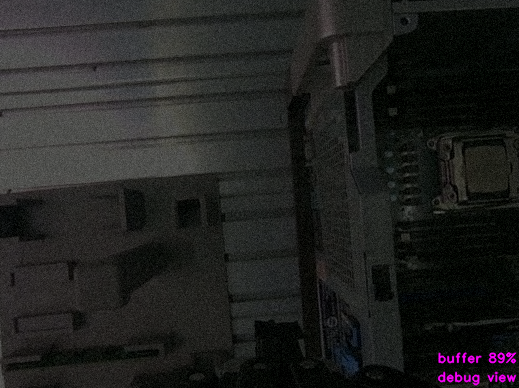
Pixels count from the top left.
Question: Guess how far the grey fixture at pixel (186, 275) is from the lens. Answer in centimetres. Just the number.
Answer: 36.5

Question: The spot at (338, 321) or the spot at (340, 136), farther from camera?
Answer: spot at (338, 321)

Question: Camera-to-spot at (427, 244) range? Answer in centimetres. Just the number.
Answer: 36.0

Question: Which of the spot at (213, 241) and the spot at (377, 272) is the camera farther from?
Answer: spot at (213, 241)

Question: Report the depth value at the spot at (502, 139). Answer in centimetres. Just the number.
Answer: 36.1

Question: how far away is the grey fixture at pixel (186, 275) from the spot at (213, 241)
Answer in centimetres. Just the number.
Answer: 4.1

